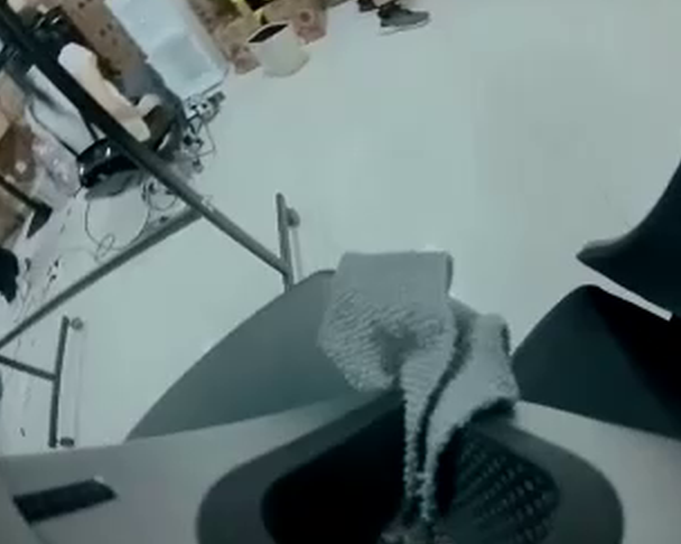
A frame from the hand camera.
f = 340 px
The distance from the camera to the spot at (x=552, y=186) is 0.77 m.
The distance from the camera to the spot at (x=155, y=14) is 1.60 m.
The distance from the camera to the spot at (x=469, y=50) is 1.14 m.
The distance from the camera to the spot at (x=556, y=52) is 0.94 m.
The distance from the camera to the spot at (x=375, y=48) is 1.44 m.
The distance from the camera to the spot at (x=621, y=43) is 0.81 m.
